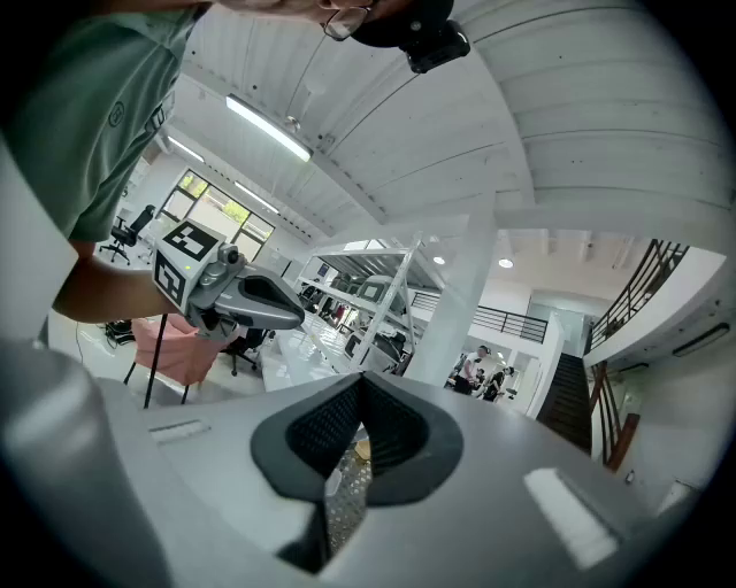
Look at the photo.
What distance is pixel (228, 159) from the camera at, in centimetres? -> I'd estimate 250.6 cm.
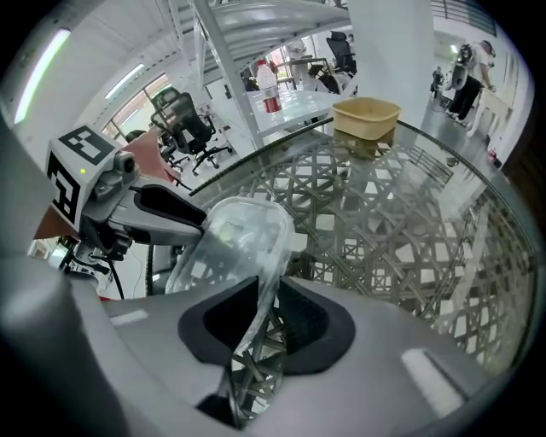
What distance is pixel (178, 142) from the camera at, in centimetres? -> I'd estimate 131.3 cm.
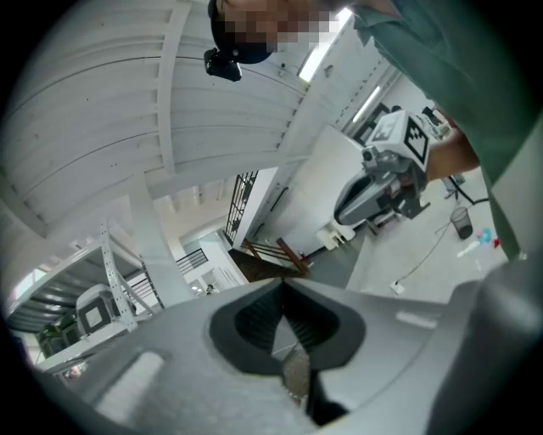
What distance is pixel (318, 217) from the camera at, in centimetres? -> I'd estimate 397.7 cm.
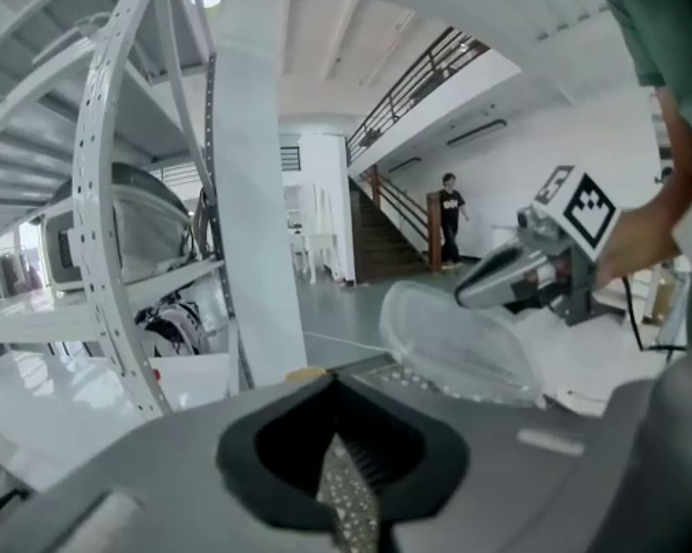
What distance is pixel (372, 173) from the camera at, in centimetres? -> I'd estimate 489.8 cm.
